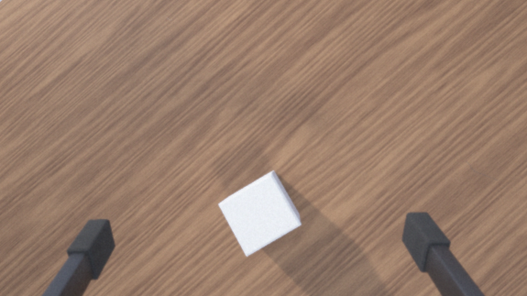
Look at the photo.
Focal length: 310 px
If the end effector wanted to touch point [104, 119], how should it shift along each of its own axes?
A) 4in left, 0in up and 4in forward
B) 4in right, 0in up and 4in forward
A
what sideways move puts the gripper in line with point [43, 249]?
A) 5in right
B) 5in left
B
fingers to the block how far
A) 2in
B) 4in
A
